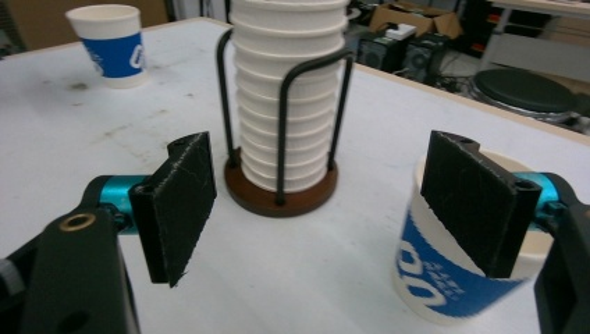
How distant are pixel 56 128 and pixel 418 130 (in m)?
0.42

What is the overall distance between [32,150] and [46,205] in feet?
0.30

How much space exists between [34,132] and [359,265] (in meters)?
0.36

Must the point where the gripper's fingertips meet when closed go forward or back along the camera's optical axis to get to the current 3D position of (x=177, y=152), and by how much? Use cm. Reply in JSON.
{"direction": "back", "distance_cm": 2.4}

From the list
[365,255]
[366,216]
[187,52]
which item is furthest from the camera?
[187,52]

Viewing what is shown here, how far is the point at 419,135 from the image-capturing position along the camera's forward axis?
0.35 metres

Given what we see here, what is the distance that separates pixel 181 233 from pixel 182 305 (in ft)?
0.44

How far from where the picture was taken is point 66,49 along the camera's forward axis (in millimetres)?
518

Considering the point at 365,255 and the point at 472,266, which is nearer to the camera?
the point at 472,266

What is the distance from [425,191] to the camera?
115mm

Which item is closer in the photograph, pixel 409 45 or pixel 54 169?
pixel 54 169

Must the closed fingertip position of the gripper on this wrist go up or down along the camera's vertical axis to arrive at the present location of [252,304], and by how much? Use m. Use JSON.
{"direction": "down", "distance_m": 0.079}

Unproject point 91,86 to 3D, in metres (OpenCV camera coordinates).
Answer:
(-0.281, -0.111, 0.415)

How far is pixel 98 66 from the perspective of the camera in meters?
0.40

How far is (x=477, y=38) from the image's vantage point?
2.40 metres

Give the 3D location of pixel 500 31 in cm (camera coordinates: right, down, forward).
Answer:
(99.3, -65.7, 144.3)

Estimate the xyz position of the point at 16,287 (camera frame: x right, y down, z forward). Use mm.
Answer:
(-58, 25, 63)

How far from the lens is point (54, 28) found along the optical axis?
155.7 cm

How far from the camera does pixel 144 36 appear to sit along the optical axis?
58.5 centimetres

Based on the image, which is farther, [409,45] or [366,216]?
[409,45]

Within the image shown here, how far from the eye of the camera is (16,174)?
0.904 ft

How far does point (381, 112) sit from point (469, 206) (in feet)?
1.07

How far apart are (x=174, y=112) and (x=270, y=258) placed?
242 millimetres

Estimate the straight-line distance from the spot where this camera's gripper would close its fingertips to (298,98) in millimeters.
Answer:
104

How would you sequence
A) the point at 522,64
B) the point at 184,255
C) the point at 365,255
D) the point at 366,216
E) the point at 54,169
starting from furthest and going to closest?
1. the point at 522,64
2. the point at 54,169
3. the point at 366,216
4. the point at 365,255
5. the point at 184,255

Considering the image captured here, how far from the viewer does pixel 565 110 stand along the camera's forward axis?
897 mm

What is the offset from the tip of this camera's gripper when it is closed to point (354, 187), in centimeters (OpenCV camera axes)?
(4.7, 1.0, 16.9)
